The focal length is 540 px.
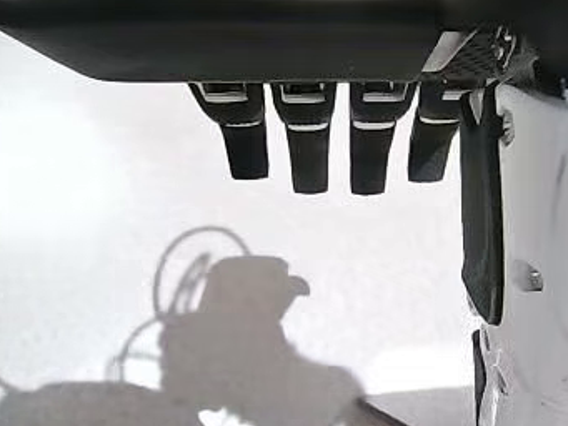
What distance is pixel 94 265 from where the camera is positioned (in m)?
0.563

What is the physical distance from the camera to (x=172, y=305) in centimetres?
56.0

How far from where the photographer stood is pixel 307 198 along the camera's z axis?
62.0 cm

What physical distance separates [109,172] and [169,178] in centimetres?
6.1

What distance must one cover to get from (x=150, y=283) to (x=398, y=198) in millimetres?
293

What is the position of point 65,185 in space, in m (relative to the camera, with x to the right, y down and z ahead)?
(-0.223, -0.028, 0.588)

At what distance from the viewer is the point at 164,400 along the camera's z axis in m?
0.528

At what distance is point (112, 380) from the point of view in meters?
0.529

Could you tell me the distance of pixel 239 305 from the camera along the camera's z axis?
22.34 inches

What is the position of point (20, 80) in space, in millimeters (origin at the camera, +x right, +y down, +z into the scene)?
(-280, -142, 619)

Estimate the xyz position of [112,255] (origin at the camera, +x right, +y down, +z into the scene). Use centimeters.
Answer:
(-17.2, 4.3, 56.9)

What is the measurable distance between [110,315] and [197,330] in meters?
0.084

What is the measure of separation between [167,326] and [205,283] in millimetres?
57

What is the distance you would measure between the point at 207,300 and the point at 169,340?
0.174ft

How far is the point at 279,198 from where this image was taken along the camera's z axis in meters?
0.616

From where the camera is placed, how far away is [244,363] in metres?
0.548

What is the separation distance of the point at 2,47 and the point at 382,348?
526 mm

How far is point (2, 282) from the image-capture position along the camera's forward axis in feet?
1.799
